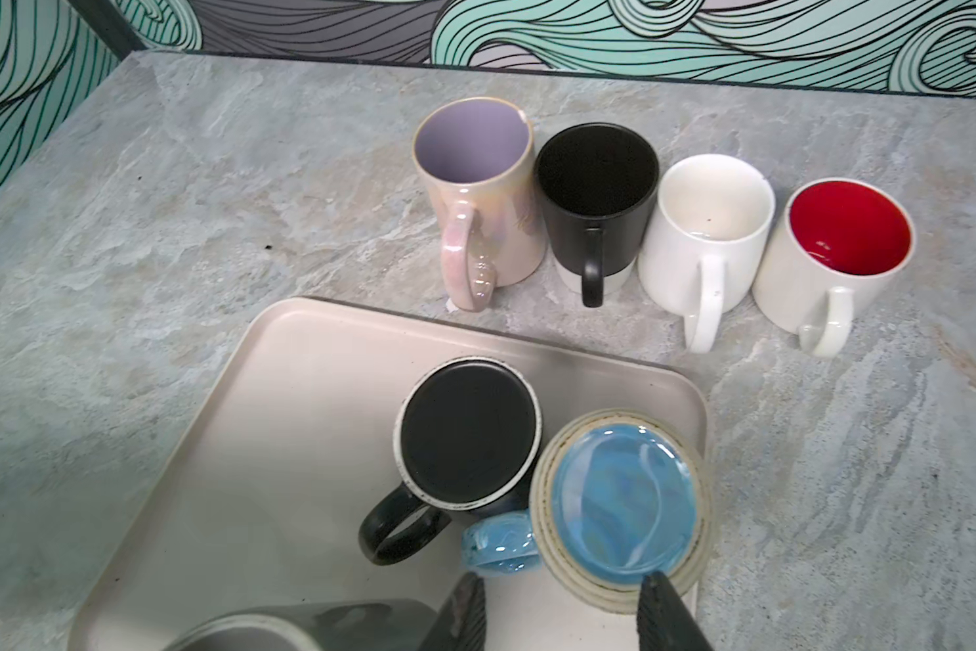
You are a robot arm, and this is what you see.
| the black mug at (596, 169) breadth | 8 cm |
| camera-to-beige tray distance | 31 cm |
